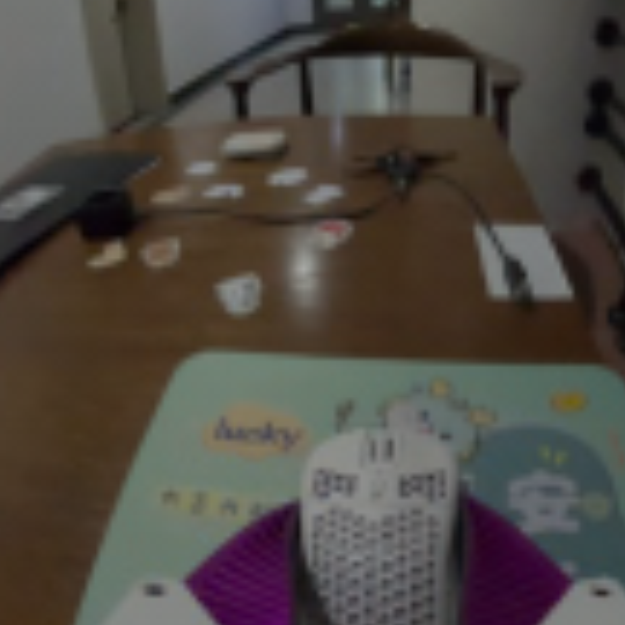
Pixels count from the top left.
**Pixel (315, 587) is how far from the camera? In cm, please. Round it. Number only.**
13

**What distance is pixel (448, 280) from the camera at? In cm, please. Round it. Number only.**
35

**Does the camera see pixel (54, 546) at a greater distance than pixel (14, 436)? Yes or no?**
No.

